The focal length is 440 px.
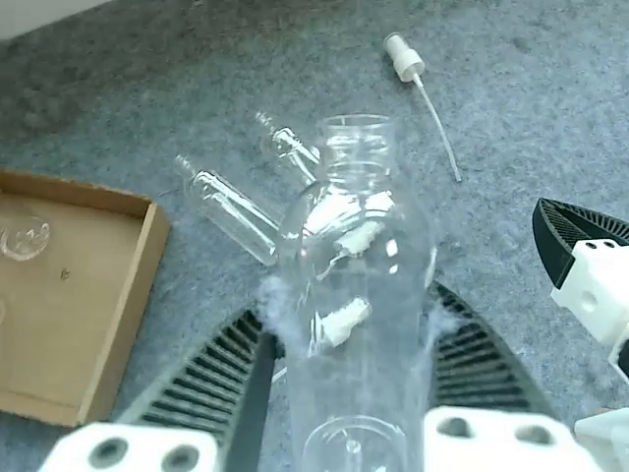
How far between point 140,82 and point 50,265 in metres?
0.18

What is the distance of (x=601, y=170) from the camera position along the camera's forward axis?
1.198 ft

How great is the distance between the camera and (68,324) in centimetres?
33.5

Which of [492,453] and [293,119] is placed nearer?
[492,453]

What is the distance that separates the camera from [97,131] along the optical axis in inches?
15.17

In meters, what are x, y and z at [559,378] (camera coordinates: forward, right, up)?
(0.316, 0.174, -0.102)

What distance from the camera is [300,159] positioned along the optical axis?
0.37 m

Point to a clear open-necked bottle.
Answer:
[354, 217]

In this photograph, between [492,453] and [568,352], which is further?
[568,352]

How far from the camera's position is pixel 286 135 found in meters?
0.38

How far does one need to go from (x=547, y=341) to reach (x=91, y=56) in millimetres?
453

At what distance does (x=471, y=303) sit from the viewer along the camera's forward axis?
1.096ft

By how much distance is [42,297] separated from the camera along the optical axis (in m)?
0.34

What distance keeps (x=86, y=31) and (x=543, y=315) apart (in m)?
0.46

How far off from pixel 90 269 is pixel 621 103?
0.46 meters

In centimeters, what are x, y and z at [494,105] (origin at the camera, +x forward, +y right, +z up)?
(38.6, 15.7, 11.1)

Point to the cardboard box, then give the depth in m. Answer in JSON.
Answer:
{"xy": [133, 285], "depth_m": 0.312}

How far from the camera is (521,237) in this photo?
349 millimetres
